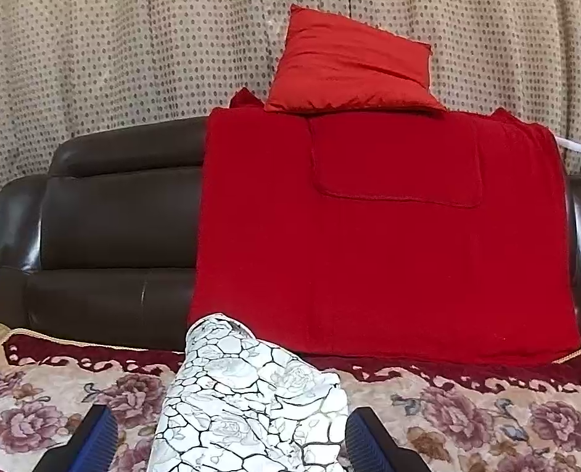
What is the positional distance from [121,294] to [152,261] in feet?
0.331

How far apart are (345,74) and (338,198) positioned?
0.317 m

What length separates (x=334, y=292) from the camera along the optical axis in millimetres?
732

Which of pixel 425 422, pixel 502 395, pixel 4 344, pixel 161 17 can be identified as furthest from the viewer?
pixel 161 17

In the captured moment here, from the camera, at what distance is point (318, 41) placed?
897 mm

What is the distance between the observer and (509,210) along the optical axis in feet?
2.453

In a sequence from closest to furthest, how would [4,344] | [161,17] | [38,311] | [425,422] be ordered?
[425,422] < [4,344] < [38,311] < [161,17]

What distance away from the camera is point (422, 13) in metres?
0.946

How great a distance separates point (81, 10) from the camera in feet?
2.812

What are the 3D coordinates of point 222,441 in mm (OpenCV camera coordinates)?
(-67, 212, 349)

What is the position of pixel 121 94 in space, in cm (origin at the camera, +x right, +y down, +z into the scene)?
(-45.8, -42.8, 96.6)

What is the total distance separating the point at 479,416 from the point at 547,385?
0.204 m

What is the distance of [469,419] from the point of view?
49.4 centimetres

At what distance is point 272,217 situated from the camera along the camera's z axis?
30.35 inches

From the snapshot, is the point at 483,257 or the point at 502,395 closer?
the point at 502,395

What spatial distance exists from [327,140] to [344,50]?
11.27 inches

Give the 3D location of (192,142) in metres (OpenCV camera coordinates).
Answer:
(-0.219, -0.221, 0.844)

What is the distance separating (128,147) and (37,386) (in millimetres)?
590

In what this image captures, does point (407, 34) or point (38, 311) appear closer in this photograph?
point (38, 311)

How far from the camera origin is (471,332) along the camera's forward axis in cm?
68.4

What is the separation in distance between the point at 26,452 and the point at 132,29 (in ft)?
3.436

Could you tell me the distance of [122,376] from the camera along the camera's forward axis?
1.935 ft

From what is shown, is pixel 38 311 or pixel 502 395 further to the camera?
pixel 38 311
